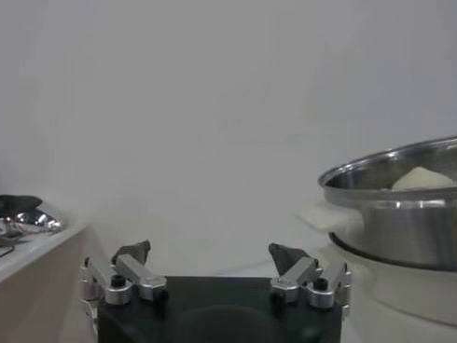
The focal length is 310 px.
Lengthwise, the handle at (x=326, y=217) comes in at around 2.8in.
